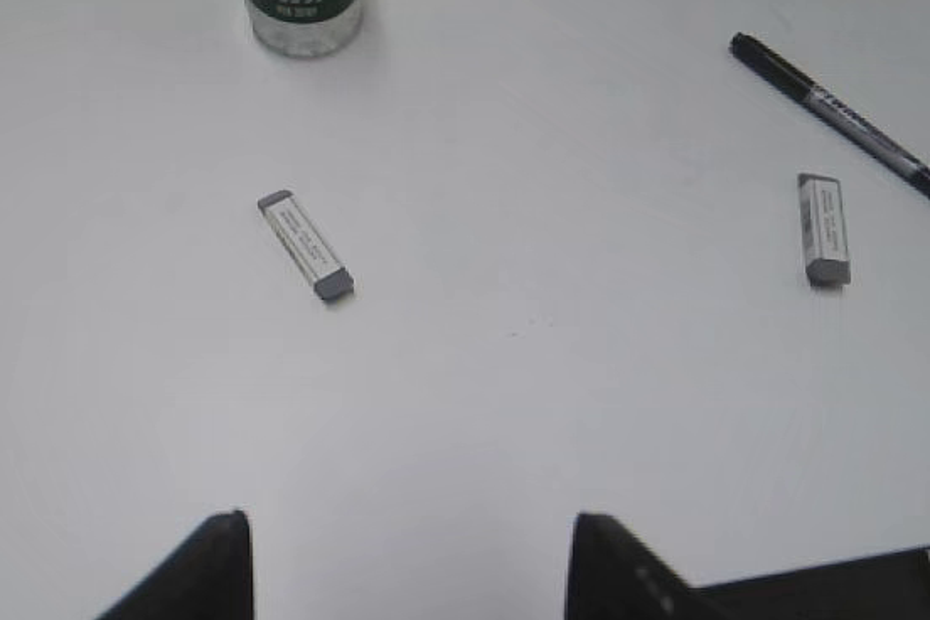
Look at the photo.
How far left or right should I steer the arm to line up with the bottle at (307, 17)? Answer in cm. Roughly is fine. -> Roughly 4 cm to the left.
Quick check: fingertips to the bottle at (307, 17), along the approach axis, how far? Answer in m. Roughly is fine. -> Approx. 0.33 m.
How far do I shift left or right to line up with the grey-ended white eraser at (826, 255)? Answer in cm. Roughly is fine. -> Looks like 19 cm to the right.
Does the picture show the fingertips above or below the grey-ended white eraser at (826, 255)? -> The fingertips appear below the grey-ended white eraser at (826, 255) in the picture.
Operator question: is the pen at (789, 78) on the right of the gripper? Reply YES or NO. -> YES.
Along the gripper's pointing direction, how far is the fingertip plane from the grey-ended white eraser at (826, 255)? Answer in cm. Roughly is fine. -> About 27 cm along the axis.
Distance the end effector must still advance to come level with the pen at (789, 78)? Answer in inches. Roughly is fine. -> 14 in.
